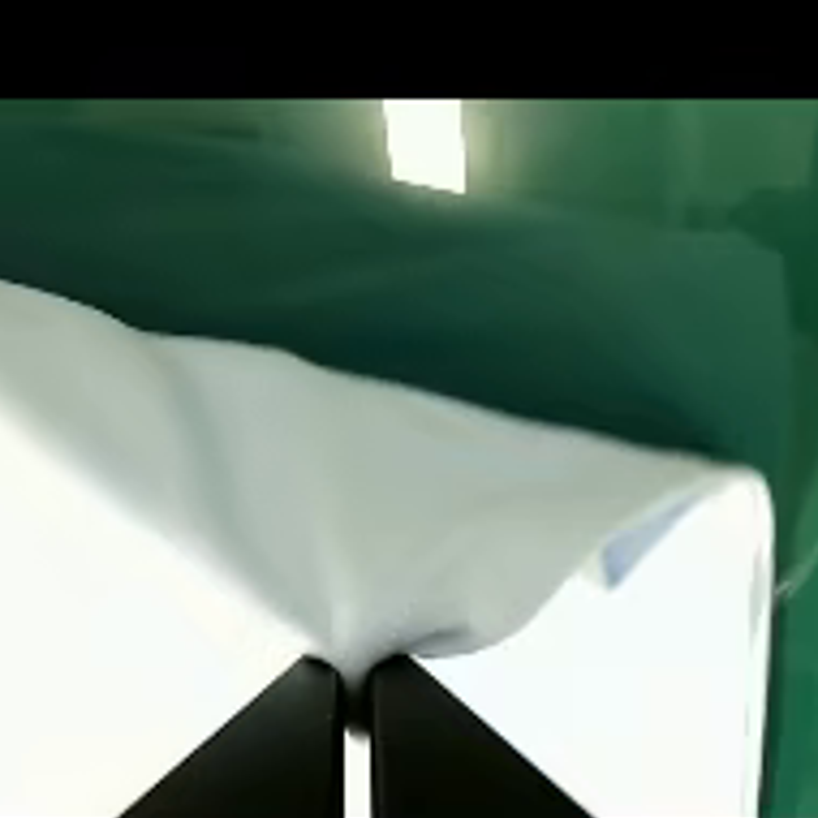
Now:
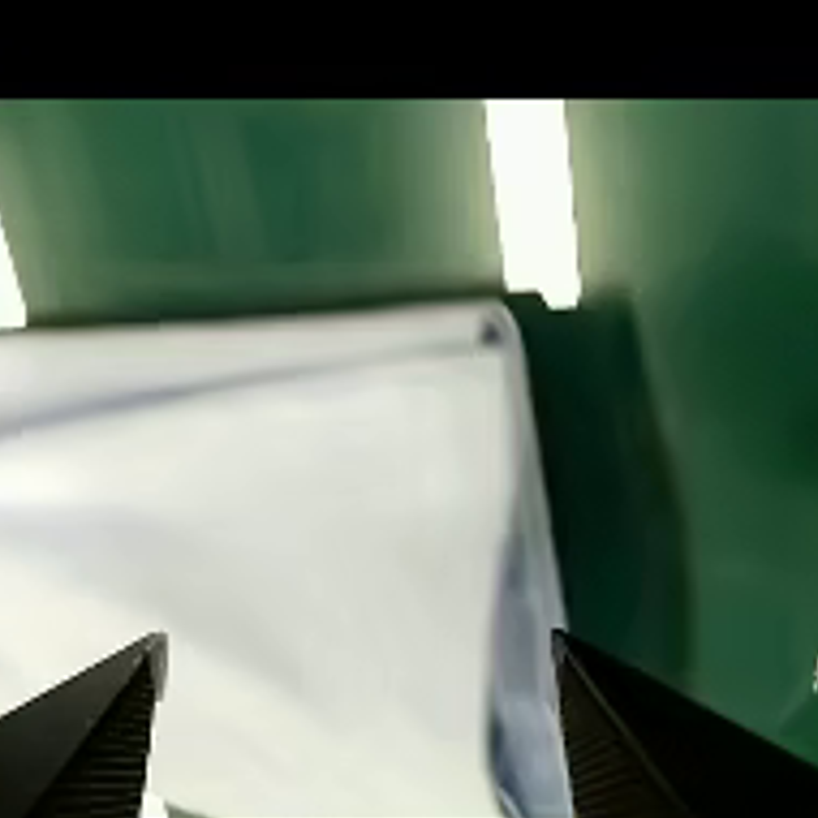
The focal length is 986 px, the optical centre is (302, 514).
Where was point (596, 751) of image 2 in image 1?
on the gripper
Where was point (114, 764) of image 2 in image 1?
on the gripper
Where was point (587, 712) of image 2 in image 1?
on the gripper
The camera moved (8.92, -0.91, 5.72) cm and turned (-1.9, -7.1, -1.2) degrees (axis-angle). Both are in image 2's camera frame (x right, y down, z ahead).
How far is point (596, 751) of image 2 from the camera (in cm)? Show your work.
Same point in image 1: it moves with the camera, so can't triangulate
Estimated depth ≈ 15.8 cm
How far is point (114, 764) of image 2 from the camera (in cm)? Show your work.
Same point in image 1: it moves with the camera, so can't triangulate
Estimated depth ≈ 14.3 cm
